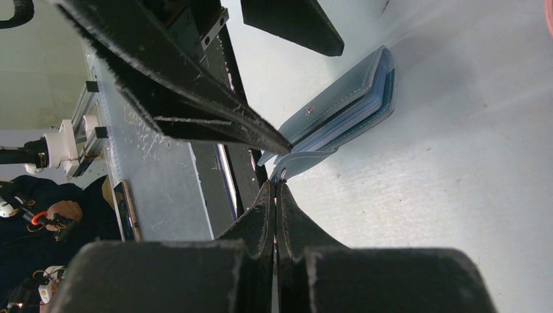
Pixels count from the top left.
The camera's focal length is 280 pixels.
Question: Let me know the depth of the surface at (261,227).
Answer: 8.7 cm

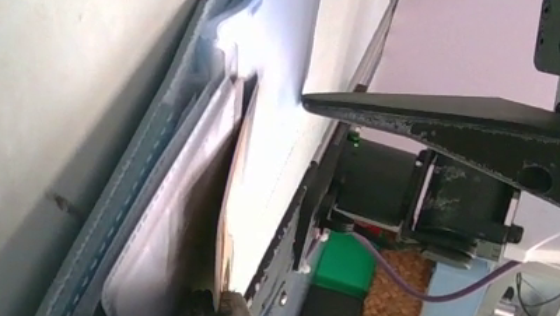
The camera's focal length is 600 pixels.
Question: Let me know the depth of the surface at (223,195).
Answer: 14.4 cm

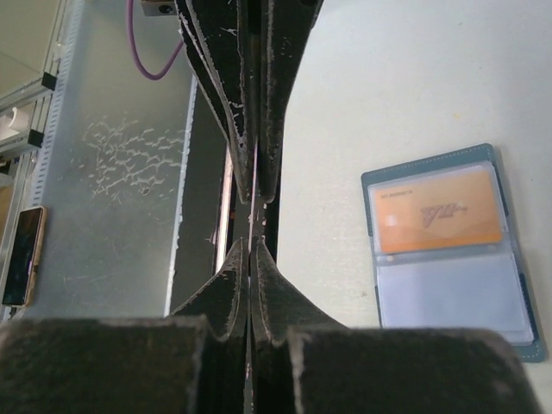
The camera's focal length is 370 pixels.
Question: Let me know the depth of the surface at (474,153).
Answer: 29.8 cm

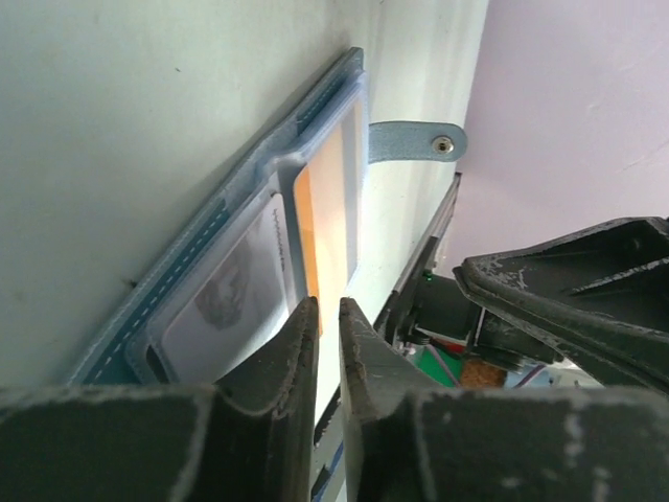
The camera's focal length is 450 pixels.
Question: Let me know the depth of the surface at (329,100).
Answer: 15.8 cm

